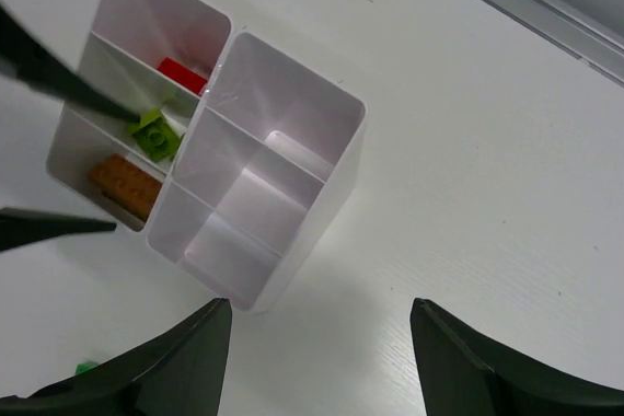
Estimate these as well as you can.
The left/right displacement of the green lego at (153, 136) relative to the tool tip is 14cm left.
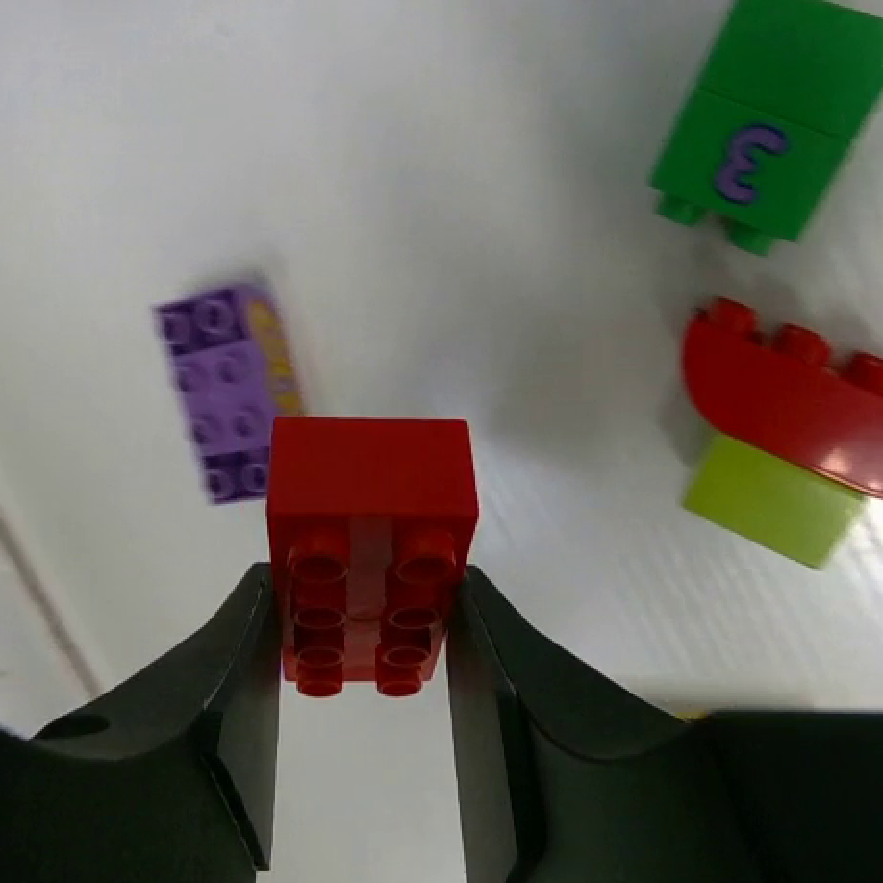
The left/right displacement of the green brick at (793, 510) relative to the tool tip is 9cm right.
